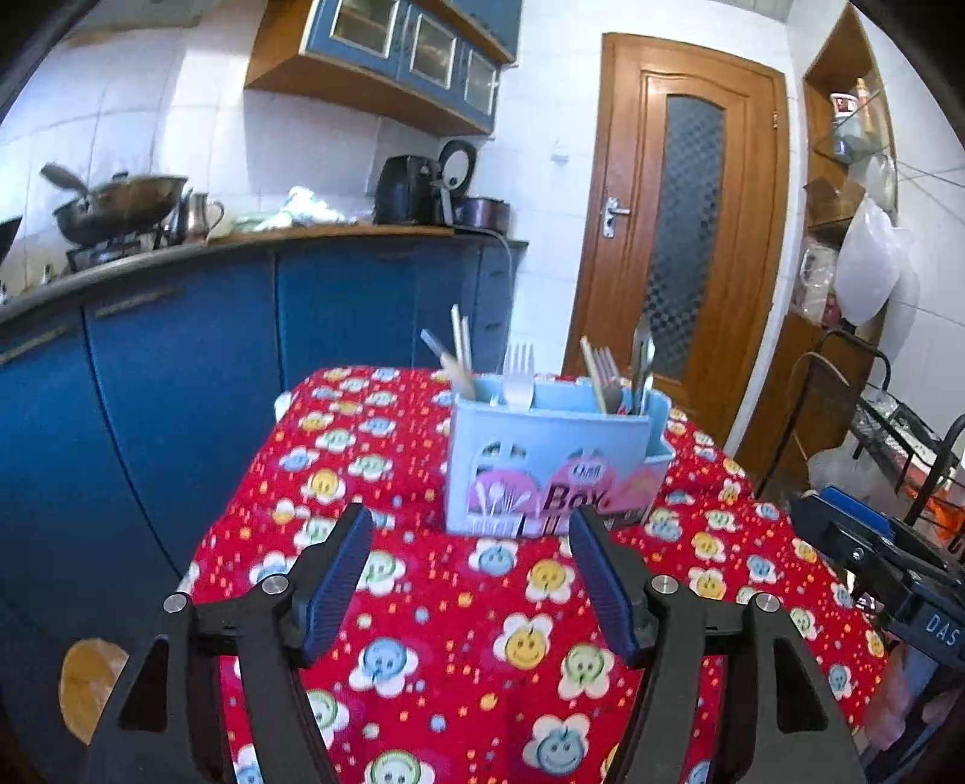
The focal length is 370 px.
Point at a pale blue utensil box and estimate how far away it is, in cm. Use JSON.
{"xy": [520, 469], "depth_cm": 26.0}
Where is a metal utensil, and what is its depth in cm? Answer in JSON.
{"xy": [517, 366], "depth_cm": 29.5}
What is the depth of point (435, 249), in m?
1.025
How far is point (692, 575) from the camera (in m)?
0.245
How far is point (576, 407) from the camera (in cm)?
31.2
